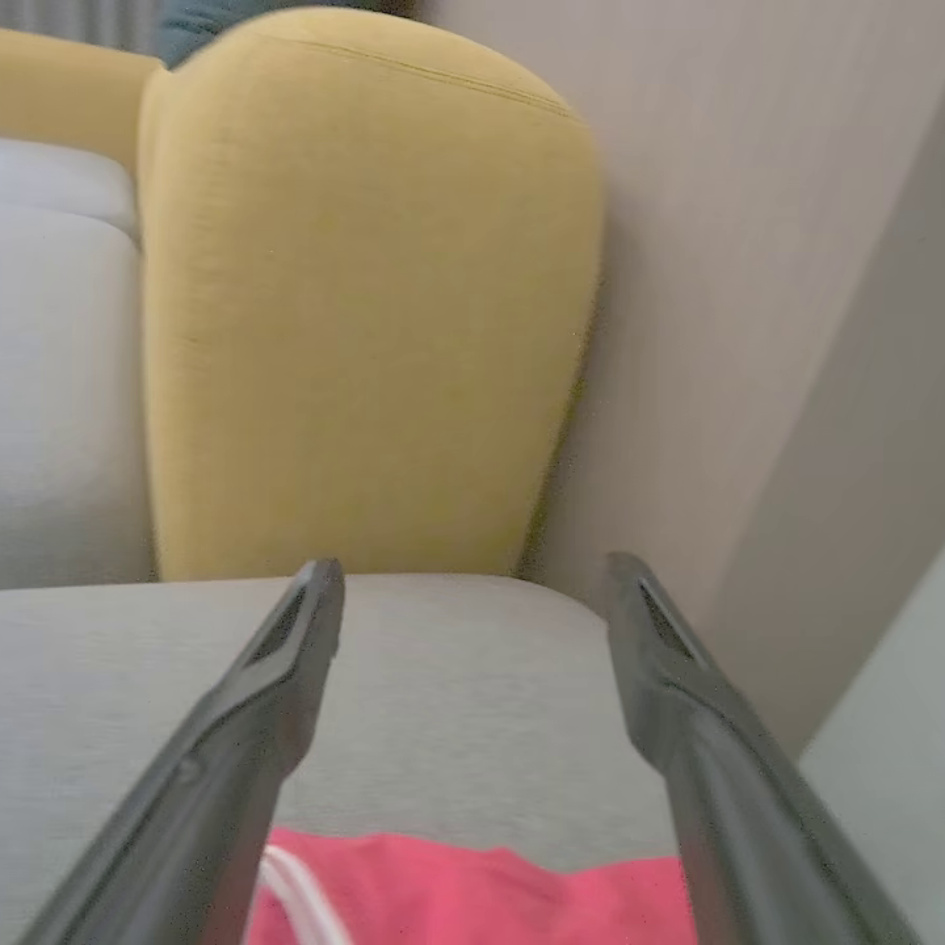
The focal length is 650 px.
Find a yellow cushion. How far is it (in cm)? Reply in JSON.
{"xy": [373, 188], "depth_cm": 36.6}
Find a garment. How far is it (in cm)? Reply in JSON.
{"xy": [385, 887], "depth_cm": 19.5}
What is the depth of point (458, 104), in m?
0.37
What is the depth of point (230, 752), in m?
0.07
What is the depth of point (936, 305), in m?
0.35
